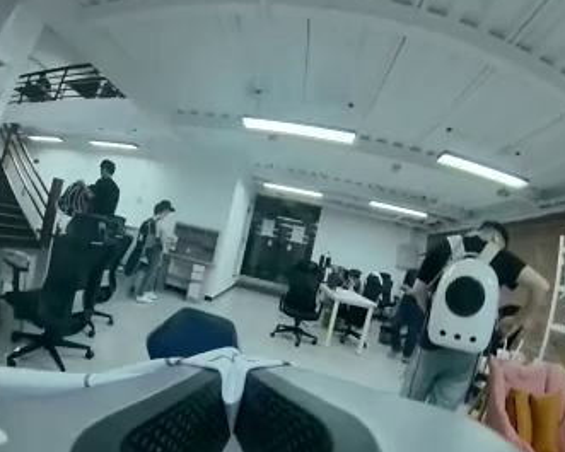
Camera distance of the spot at pixel (x=320, y=132)? Roughly is fine. Answer in a sentence.
Along the camera's viewing axis, the spot at pixel (x=320, y=132) is 2.5 metres out.
How far is the spot at pixel (x=316, y=67) from where the picture was taken? Roughly is fine. Answer in a sentence.
The spot at pixel (x=316, y=67) appears at a camera distance of 2.1 metres.
Of the two, the spot at pixel (x=343, y=229) and the spot at pixel (x=221, y=161), which is closest to the camera? Answer in a sentence.
Of the spot at pixel (x=343, y=229) and the spot at pixel (x=221, y=161), the camera is closer to the spot at pixel (x=221, y=161).
So how far away from us is the spot at pixel (x=466, y=181) in this picture? Roughly is fine. Answer in a sentence.
The distance between the lens and the spot at pixel (x=466, y=181) is 3.6 metres.
Could you estimate how far the spot at pixel (x=318, y=251) is from the camera? Roughly is fine. Answer in a sentence.
The camera depth at the spot at pixel (x=318, y=251) is 5.3 metres.
What distance separates the spot at pixel (x=338, y=193) from the camera? Roughly is fine. Answer in a sentence.
The camera is separated from the spot at pixel (x=338, y=193) by 5.1 metres.
